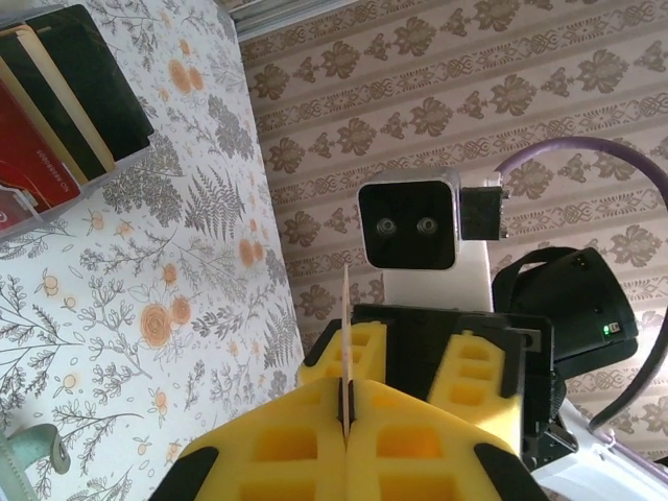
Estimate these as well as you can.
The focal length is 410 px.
In the unaltered camera image, is the red card near 23,172 to the left or right of the gripper?
(A) left
(B) right
Answer: A
If the camera image were accidentally flipped horizontally once, which side of the gripper would the red card near 23,172 be on, right or left?
(A) left
(B) right
Answer: B
